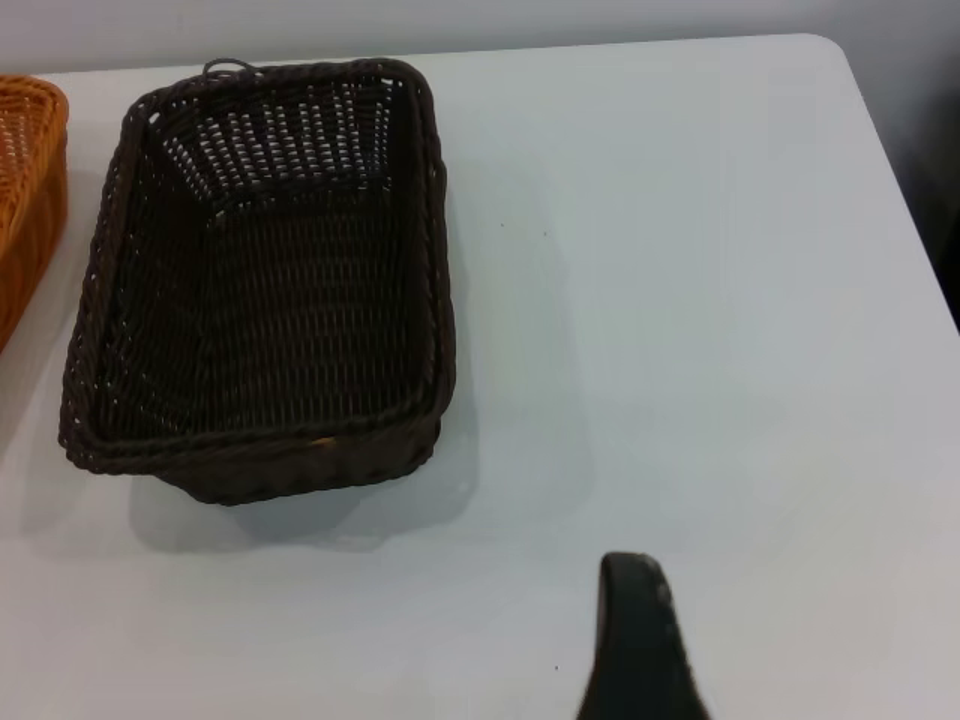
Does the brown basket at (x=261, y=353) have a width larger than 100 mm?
yep
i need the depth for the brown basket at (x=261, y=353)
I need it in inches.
23.0 in
